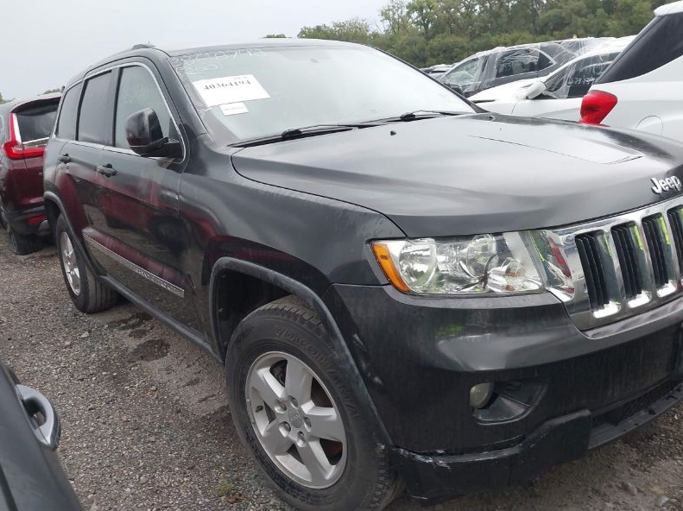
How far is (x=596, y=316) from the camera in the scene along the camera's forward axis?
1682 millimetres

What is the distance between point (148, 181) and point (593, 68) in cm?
735

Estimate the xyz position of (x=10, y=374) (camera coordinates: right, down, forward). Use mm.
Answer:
(-906, 325, 1639)

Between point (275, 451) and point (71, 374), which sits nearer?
point (275, 451)

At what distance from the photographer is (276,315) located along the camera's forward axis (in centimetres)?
202

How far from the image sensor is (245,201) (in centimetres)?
214

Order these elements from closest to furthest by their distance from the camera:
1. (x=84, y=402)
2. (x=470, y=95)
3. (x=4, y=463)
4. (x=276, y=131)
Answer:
(x=4, y=463), (x=276, y=131), (x=84, y=402), (x=470, y=95)

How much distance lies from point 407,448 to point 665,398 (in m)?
0.91

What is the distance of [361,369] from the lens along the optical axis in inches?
69.4

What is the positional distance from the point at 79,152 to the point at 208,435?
2026mm

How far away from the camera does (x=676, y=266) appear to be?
1897 millimetres

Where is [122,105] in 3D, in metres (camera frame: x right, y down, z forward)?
(-1.21, -0.83, 3.31)

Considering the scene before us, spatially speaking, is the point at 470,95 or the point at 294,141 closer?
the point at 294,141

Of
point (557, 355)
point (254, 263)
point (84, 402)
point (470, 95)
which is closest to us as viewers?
point (557, 355)

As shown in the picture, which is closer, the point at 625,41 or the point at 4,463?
the point at 4,463

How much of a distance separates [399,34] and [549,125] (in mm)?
77976

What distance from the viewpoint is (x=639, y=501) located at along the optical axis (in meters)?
2.17

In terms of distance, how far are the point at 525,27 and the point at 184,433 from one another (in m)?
67.9

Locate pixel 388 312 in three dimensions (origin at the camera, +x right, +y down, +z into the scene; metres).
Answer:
(0.13, 0.16, 1.67)

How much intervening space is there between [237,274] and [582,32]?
5772 cm

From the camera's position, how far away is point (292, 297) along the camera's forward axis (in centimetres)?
206

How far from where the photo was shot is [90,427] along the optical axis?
3.00 m

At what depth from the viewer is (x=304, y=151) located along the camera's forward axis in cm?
227
